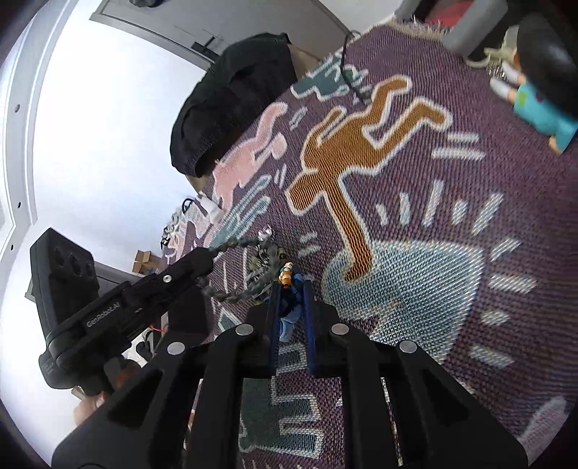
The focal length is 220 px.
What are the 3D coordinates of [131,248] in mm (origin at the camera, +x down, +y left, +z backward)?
(210, 1917, -2195)

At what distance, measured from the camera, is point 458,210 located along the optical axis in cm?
10.8

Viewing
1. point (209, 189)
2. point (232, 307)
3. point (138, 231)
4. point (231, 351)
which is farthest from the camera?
point (138, 231)

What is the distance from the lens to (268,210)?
262 millimetres

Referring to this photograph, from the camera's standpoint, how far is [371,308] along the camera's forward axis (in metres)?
0.13

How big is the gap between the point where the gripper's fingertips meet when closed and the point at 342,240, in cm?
6.4

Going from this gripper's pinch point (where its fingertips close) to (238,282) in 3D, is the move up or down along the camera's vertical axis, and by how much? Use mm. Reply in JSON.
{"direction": "down", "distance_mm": 26}

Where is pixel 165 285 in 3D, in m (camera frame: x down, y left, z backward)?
(0.038, 0.086, -0.134)

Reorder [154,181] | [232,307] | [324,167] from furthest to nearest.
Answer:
[154,181]
[232,307]
[324,167]

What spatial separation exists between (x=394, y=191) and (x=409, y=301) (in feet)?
0.26

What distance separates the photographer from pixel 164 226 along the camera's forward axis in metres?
2.08

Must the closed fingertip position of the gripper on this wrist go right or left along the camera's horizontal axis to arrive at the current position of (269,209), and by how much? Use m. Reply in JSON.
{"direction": "left", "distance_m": 0.024}

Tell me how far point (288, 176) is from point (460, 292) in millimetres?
213

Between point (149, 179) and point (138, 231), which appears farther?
point (138, 231)

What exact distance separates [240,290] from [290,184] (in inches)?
5.33

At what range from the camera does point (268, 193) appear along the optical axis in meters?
0.28

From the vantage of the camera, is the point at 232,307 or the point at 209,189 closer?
the point at 232,307

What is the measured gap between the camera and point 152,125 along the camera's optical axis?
131.7 cm

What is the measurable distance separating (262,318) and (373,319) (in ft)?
0.26

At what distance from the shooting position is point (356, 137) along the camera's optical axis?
7.67 inches

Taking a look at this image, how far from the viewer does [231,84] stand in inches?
18.61

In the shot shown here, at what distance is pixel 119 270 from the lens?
2.24 metres

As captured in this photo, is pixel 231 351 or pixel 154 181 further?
pixel 154 181

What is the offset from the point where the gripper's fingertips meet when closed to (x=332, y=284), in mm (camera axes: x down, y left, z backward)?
(4, -31, -32)

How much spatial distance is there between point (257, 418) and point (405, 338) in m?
0.16

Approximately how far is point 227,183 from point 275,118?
0.15m

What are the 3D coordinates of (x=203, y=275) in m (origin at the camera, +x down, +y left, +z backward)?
(0.034, 0.066, -0.160)
